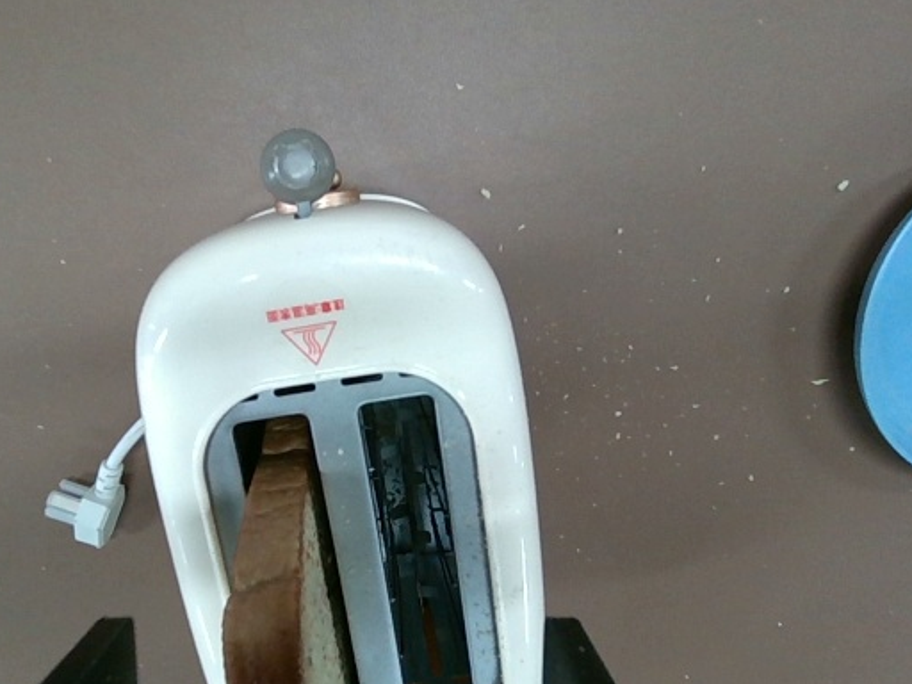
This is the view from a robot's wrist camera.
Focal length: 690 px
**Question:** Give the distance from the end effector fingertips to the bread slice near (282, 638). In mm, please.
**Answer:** about 20 millimeters

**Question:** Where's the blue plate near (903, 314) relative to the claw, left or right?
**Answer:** right

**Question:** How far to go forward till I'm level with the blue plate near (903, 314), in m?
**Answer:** about 0.228 meters

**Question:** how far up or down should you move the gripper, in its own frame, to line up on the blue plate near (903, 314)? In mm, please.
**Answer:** up: 74 millimeters

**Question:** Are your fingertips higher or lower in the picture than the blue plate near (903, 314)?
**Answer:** lower

